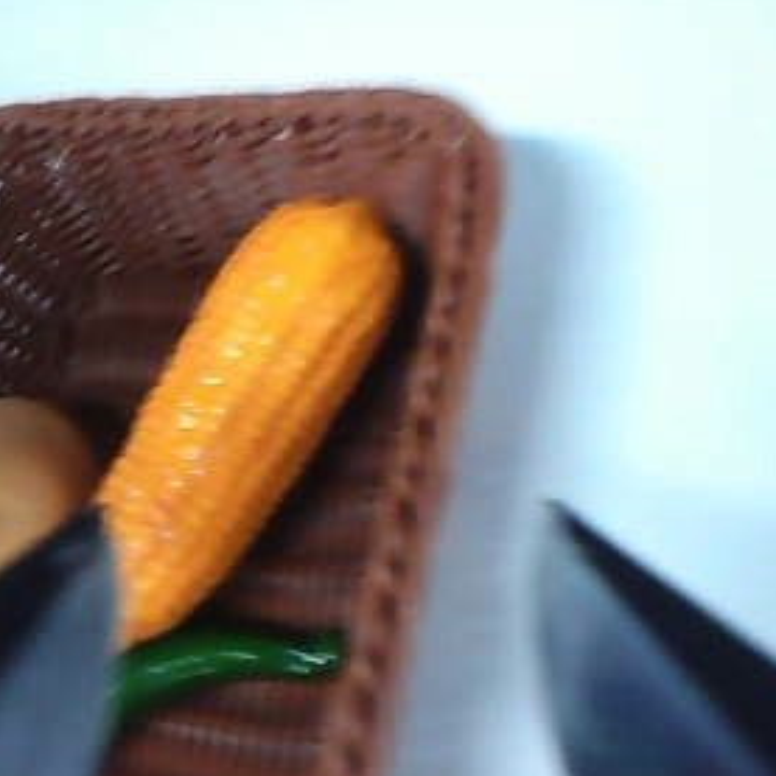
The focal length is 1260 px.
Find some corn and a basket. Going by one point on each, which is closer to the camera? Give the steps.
Corn: pixel (278, 345), depth ≈ 31.3 cm
Basket: pixel (65, 228), depth ≈ 39.6 cm
Depths: 31.3 < 39.6
Answer: corn
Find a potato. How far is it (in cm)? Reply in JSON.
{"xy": [4, 472], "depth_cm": 31.9}
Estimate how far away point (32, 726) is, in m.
0.09
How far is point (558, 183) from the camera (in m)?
0.37
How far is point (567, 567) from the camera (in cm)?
10.1
